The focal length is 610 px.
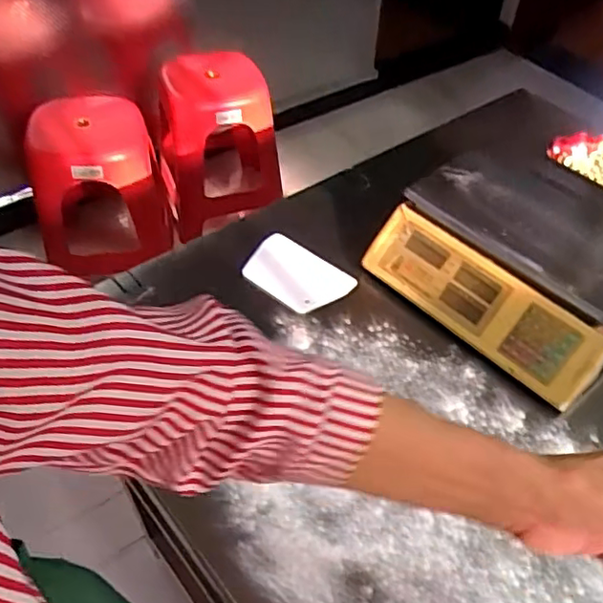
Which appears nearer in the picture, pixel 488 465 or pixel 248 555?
pixel 488 465

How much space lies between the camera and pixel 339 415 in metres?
0.361

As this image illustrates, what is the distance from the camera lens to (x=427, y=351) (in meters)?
0.812

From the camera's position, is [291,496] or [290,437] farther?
[291,496]

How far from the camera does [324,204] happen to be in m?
1.065

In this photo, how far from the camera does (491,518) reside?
1.165 feet

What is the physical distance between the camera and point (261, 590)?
0.589 meters

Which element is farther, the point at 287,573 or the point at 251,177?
the point at 251,177

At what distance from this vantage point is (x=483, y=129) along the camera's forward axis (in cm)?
112.9

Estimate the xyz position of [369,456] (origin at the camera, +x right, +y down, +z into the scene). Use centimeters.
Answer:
(4.1, 9.4, 36.6)

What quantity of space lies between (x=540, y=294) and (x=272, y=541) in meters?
0.439

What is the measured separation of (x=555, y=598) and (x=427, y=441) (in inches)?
14.49

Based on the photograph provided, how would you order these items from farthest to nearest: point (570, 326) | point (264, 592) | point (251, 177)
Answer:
point (251, 177), point (570, 326), point (264, 592)

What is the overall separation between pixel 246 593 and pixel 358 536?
12.8 cm

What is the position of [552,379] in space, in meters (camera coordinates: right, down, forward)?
(0.311, 0.097, 0.744)

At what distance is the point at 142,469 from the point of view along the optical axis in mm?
381

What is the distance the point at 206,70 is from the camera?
2115 mm

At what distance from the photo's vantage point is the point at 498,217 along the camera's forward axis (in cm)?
84.9

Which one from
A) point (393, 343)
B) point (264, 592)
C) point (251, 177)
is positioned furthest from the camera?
point (251, 177)

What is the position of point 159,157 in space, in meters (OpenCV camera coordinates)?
(-0.515, -0.522, 2.285)

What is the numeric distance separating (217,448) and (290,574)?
287mm

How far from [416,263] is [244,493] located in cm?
39.6

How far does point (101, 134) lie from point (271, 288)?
3.818 ft
